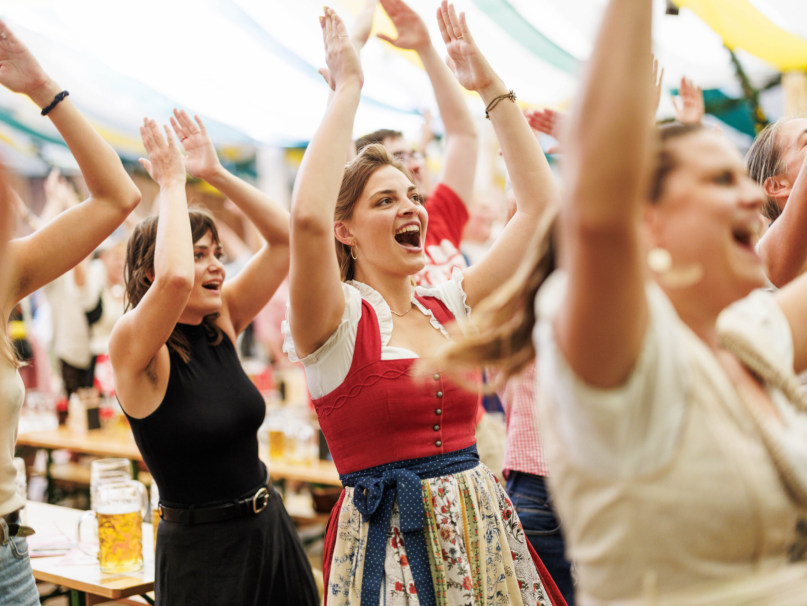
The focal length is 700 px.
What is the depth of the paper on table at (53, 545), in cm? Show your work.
Opposite edges: (28, 548), (75, 544)
Actual span ≈ 14.8 cm
Apparent span = sqrt((75 - 28)^2 + (548 - 544)^2) = 47 px
Distance from the camera = focal length * actual span / apparent span = 700 * 14.8 / 47 = 220.4 cm
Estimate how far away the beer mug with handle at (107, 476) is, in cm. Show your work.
Opposite edges: (94, 460), (94, 509)
Actual span ≈ 14.9 cm
Apparent span = 509 - 460 = 49 px
Distance from the camera = focal length * actual span / apparent span = 700 * 14.9 / 49 = 212.9 cm
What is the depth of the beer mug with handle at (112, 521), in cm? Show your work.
Opposite edges: (112, 482), (112, 573)
Actual span ≈ 25.5 cm
Apparent span = 573 - 482 = 91 px
Distance from the camera = focal length * actual span / apparent span = 700 * 25.5 / 91 = 196.2 cm
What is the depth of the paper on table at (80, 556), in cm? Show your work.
Opposite edges: (55, 564), (98, 564)
Actual span ≈ 12.8 cm
Apparent span = 98 - 55 = 43 px
Distance from the camera = focal length * actual span / apparent span = 700 * 12.8 / 43 = 208.4 cm
